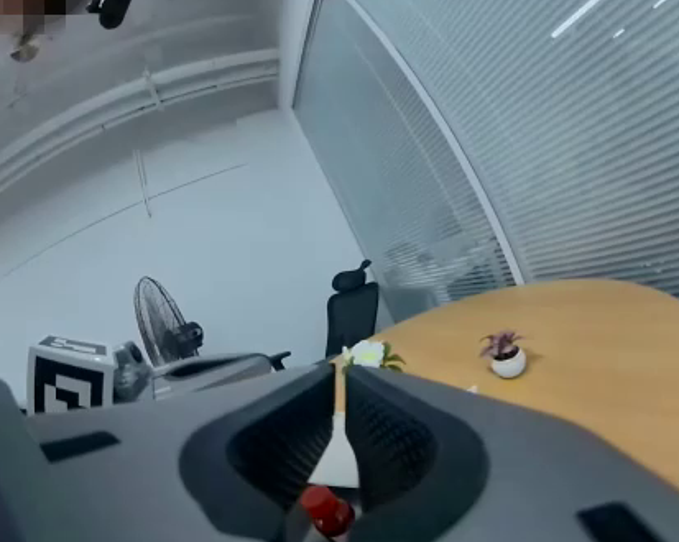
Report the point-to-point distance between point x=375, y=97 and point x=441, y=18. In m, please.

0.47m.

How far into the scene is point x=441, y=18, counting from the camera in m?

0.51m.

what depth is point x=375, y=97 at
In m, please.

0.96m.

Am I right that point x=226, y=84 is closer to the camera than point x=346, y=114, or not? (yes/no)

No.

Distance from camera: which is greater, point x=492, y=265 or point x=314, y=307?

Point x=314, y=307.

